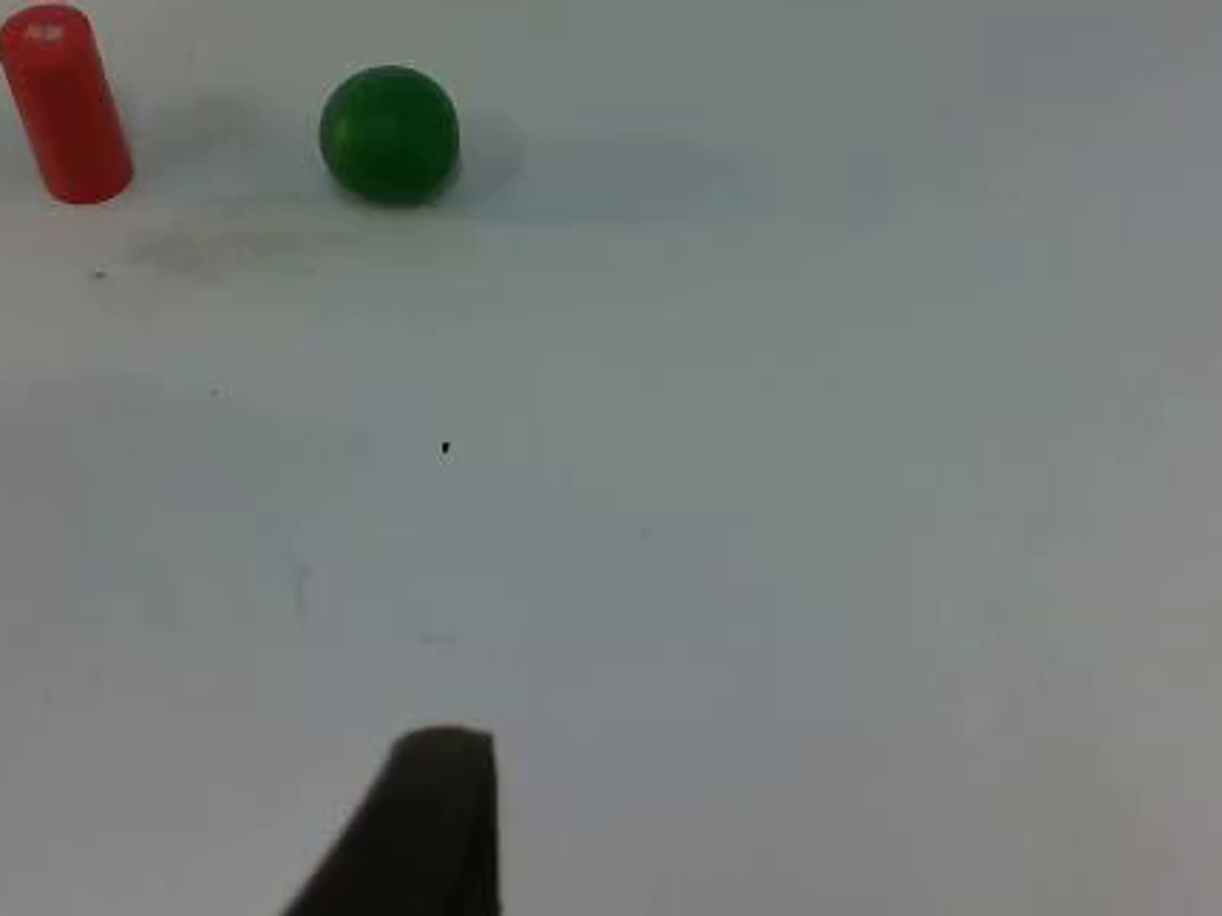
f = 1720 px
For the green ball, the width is 1.7 inches.
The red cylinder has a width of 1.1 inches.
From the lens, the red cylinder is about 20.6 inches away.
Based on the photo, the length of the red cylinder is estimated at 2.6 inches.
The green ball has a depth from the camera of 21.1 inches.
